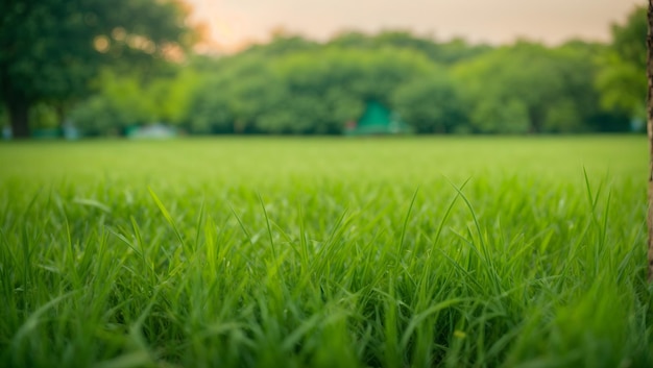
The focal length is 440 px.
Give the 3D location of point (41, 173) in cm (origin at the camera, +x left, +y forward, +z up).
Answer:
(361, 552, 13)

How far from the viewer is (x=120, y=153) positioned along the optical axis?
11336mm

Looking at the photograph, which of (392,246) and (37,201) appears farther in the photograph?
(37,201)

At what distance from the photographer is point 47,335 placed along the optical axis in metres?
0.86

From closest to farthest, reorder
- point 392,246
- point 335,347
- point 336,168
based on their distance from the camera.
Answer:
point 335,347 < point 392,246 < point 336,168

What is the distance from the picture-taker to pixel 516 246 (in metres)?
1.37

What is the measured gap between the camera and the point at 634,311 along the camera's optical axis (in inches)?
36.5

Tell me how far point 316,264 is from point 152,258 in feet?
2.05

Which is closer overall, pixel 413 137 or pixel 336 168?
pixel 336 168

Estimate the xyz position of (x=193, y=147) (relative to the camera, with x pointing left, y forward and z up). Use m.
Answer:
(4.50, 14.77, 1.23)

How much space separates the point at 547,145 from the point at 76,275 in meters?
16.8

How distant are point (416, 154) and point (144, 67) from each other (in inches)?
846

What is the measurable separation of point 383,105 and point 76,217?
105 ft

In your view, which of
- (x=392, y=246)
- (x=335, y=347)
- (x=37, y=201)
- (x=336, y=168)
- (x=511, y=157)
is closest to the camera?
(x=335, y=347)

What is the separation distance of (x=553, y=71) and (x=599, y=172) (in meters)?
33.4

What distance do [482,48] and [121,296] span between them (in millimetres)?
61260

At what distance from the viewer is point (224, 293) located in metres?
1.01

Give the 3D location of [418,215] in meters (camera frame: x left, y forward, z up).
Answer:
(-0.38, 1.79, -0.13)

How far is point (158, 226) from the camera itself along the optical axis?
75.4 inches

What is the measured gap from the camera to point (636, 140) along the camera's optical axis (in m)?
19.8

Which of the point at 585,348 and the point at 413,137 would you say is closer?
the point at 585,348

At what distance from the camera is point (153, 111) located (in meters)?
34.8

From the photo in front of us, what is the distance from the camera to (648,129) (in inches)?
45.9
